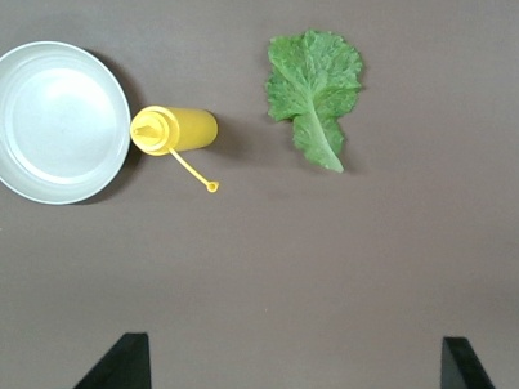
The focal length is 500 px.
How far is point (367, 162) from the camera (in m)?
0.61
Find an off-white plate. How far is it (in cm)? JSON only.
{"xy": [50, 106], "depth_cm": 62.1}
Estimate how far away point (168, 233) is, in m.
0.64
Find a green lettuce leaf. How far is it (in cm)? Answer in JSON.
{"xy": [313, 86], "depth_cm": 58.7}
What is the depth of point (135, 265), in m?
0.64
